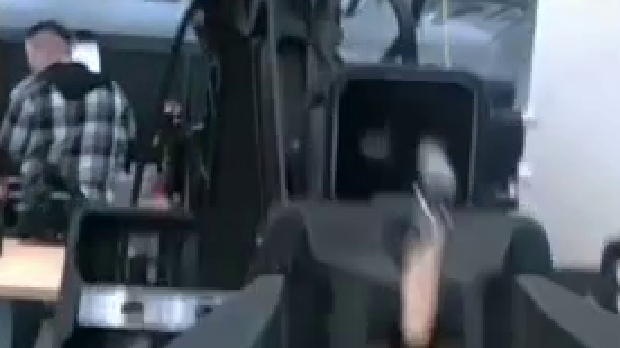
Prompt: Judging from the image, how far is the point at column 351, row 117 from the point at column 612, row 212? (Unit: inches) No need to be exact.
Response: 9 inches

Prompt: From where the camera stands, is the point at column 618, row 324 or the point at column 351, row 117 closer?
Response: the point at column 618, row 324

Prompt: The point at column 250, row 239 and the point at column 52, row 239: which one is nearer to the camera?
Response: the point at column 250, row 239

